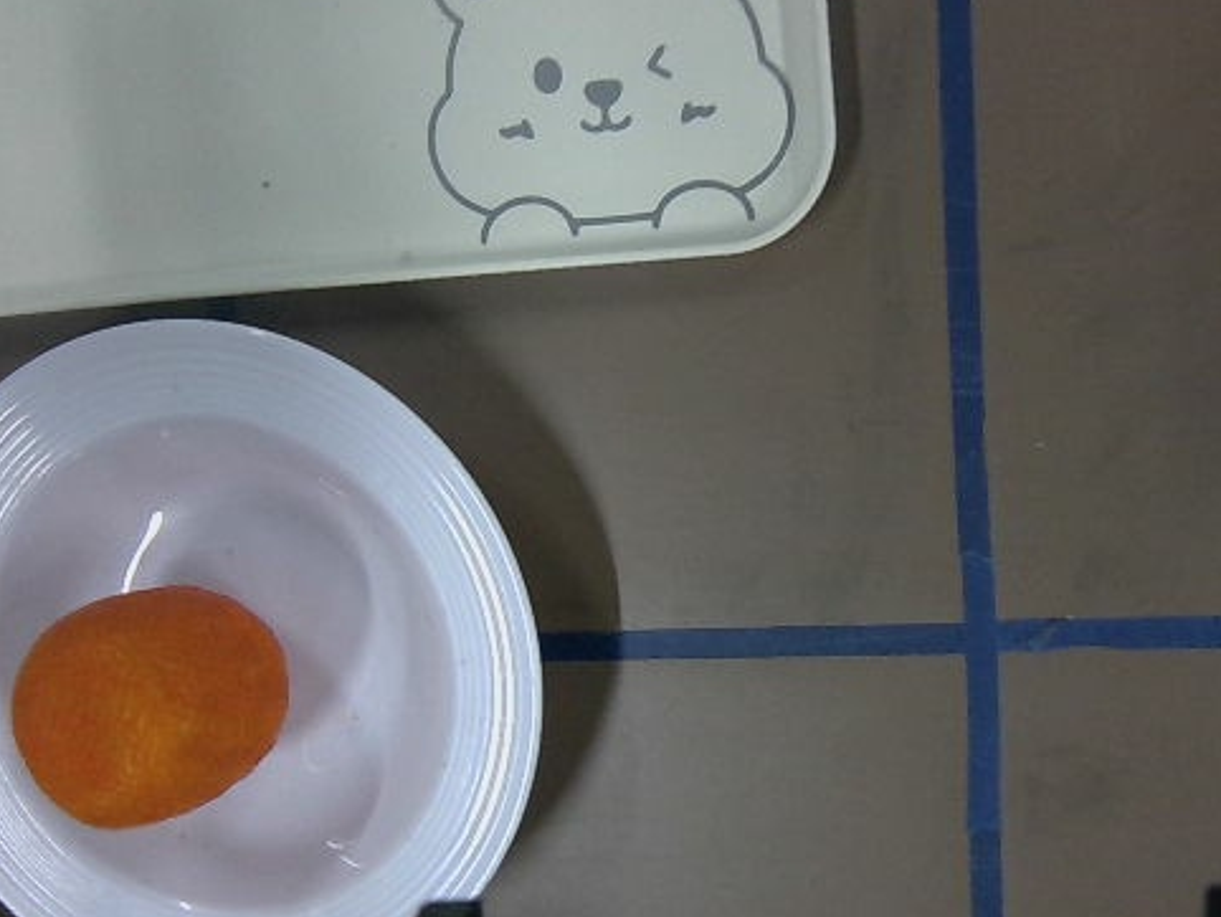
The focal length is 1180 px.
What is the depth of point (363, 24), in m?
0.372
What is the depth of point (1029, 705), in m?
0.371
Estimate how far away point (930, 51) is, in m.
0.352
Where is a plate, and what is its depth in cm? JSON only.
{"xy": [206, 454], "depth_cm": 38.0}
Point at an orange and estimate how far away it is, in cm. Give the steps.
Pixel: (150, 697)
Endpoints: (116, 595), (187, 809)
Size in pixels = sqrt((187 - 116)^2 + (809 - 595)^2) = 225 px
True size: about 6.8 cm
Distance = focal length * true size / size in pixels = 1180 * 6.8 / 225 = 35.7 cm
